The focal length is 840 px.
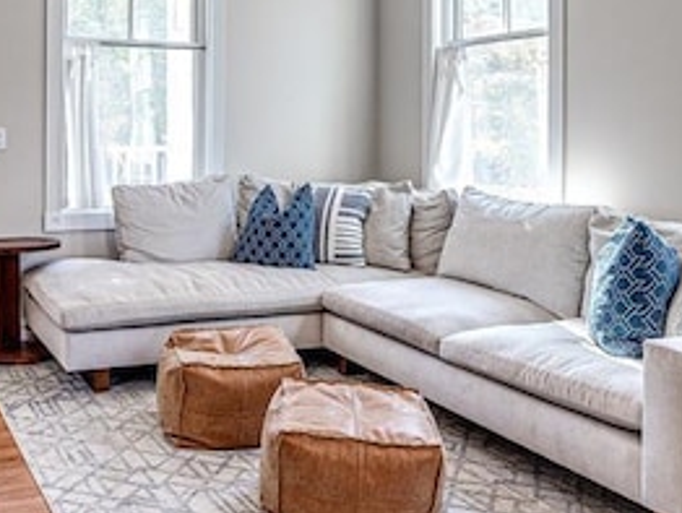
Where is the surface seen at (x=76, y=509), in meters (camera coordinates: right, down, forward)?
(-0.81, 0.75, 2.59)

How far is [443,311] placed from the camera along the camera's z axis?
11.3ft

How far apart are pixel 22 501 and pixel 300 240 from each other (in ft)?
6.64

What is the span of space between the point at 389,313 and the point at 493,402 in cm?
64

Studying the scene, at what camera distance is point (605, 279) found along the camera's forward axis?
3.03 meters

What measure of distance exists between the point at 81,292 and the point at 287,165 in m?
1.78

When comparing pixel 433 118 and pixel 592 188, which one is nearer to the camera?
pixel 592 188

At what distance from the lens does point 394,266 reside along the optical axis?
436 centimetres

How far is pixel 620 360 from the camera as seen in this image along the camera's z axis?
2.87m

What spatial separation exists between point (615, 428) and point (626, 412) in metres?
0.09

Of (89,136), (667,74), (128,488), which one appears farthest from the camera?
(89,136)

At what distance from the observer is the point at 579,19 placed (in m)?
3.86

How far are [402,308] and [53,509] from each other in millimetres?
1562

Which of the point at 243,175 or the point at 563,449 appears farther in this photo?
the point at 243,175

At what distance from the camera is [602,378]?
269 cm

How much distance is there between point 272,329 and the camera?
3.48 metres

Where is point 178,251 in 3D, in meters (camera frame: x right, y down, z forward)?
(-0.84, -0.03, 4.27)

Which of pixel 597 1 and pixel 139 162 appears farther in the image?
pixel 139 162

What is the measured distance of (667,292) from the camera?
2945 mm

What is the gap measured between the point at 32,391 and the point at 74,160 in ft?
4.26

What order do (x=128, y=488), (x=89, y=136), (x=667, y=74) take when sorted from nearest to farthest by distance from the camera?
(x=128, y=488) < (x=667, y=74) < (x=89, y=136)

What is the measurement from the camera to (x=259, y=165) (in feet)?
16.1

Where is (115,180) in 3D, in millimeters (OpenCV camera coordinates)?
(-1249, -416, 4484)
